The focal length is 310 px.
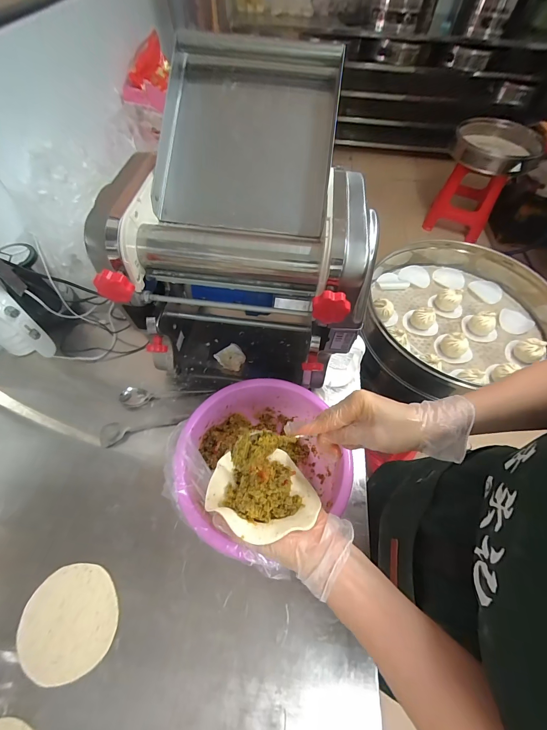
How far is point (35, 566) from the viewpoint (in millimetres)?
484

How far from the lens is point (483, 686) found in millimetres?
243

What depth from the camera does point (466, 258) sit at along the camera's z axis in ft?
3.181

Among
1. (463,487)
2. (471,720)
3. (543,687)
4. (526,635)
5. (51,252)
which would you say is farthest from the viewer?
(51,252)

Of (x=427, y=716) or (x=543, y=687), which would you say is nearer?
(x=543, y=687)

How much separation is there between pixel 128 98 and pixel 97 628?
4.689 ft

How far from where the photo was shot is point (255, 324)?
0.600 m

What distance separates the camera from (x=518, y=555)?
231 mm

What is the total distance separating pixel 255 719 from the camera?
399 mm

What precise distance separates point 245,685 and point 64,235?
2.708ft

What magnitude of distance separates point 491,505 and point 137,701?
1.659ft

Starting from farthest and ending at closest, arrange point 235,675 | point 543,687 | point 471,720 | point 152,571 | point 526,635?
point 152,571, point 235,675, point 471,720, point 526,635, point 543,687

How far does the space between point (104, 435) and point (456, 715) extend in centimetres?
58.9

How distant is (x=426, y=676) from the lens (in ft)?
0.823

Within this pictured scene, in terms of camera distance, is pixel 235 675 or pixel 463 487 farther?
pixel 235 675

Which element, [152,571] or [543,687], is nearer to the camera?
[543,687]

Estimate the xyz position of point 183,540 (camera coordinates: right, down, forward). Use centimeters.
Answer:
(-14.8, 29.0, 51.1)

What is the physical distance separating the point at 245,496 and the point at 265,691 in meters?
0.306

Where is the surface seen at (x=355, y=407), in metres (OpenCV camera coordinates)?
(0.086, 0.045, 0.324)

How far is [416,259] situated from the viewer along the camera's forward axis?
3.276ft

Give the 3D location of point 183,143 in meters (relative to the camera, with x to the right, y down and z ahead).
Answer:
(-0.135, -0.332, 0.464)

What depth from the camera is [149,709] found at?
40.2 centimetres

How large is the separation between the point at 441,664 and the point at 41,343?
0.780 m
